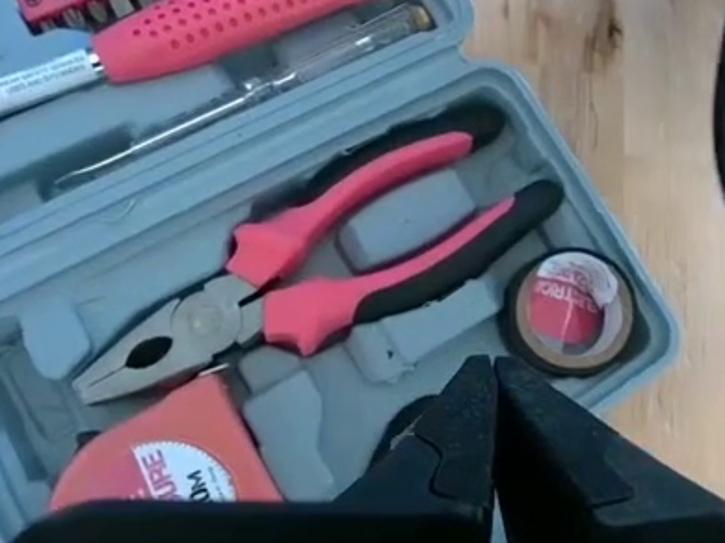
(1) Which way should a virtual pan shift the view, left or right, so that the case at pixel (77, 257) drifts toward the edge?
Solution: Right
(2) If this picture were projected onto a screen, which side would the tape roll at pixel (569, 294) be on for the audience in front: left or right?
Solution: Right
